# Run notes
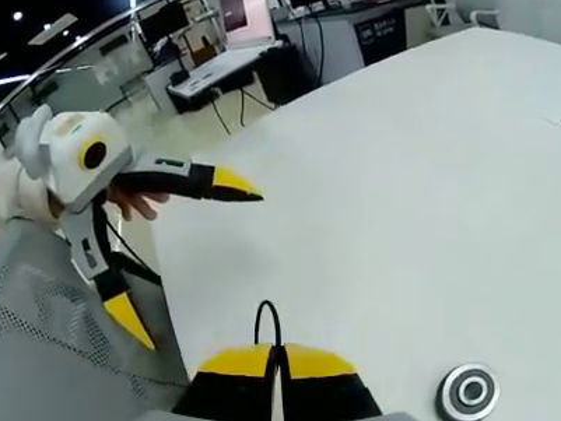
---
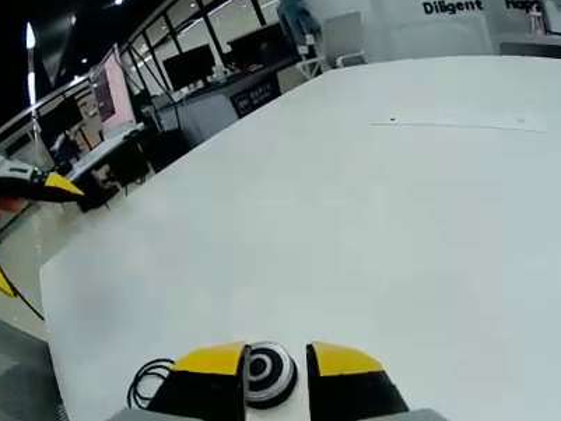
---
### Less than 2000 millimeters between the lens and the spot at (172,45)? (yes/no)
no

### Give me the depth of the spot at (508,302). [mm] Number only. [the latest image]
146

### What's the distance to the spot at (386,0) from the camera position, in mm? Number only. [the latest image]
1867

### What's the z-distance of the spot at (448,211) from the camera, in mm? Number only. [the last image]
239

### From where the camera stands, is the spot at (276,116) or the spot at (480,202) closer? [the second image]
spot at (480,202)

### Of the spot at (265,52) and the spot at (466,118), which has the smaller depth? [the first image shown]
spot at (466,118)

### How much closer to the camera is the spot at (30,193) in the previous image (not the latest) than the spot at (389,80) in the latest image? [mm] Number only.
471

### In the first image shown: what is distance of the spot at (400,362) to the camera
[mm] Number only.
180

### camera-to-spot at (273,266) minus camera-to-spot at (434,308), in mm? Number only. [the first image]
92

